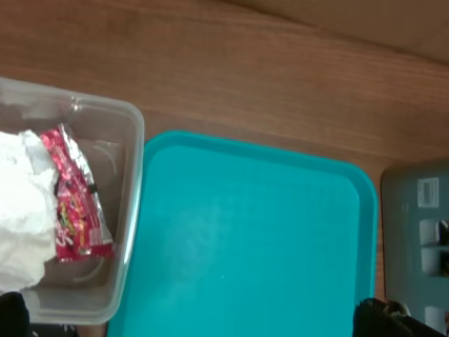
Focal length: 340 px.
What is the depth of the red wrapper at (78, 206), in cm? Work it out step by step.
Real size ≈ 13.1 cm
Edges: (68, 130), (85, 258)
Size in the image = √((85 − 68)² + (258 − 130)²) = 129 px
Depth = focal length × real size / size in the image = 340 × 13.1 / 129 = 34.5 cm
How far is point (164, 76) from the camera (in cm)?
41.2
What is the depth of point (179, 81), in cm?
41.5
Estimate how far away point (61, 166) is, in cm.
34.1
